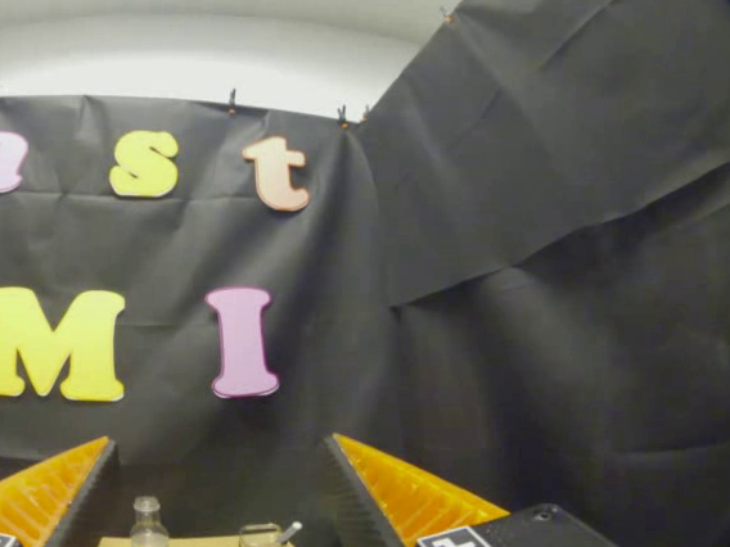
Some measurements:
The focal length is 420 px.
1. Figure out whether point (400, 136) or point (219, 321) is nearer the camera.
Point (219, 321) is the nearer one.
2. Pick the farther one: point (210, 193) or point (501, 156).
Point (210, 193) is the more distant one.
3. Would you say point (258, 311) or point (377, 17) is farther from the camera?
Point (377, 17), I'd say.
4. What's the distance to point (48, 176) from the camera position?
862mm or so.
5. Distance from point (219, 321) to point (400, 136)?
Close to 853mm.
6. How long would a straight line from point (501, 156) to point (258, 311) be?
Estimated: 761mm.
